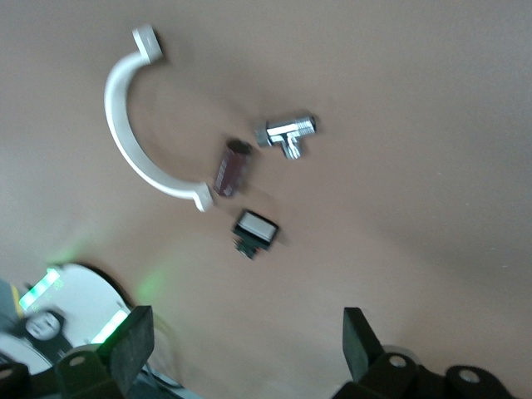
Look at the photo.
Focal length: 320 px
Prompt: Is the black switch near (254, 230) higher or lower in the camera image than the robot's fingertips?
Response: higher

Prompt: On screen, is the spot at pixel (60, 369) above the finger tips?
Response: no

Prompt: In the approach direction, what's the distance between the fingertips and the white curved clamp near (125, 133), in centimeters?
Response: 22.9

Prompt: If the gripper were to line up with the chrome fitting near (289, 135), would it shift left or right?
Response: right

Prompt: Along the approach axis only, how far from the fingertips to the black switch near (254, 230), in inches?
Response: 8.4

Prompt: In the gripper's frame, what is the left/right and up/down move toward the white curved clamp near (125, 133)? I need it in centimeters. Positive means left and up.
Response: (16.1, 12.6)

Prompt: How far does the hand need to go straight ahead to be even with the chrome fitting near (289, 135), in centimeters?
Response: 15.4

